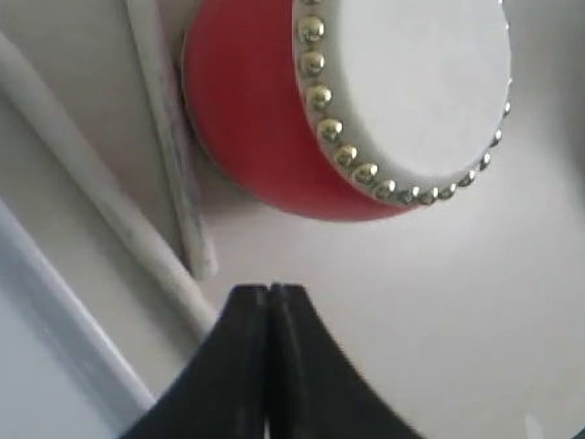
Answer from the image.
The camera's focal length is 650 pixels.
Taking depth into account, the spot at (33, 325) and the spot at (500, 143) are 33.0 cm apart.
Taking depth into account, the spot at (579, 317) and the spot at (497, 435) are 12.6 cm apart.
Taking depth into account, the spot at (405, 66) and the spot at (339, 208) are 6.5 cm apart.
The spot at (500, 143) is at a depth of 45.8 cm.
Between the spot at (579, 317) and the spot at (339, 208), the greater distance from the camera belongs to the spot at (579, 317).
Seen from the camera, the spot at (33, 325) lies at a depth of 26.6 cm.
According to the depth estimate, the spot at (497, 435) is 46.3 cm from the camera.
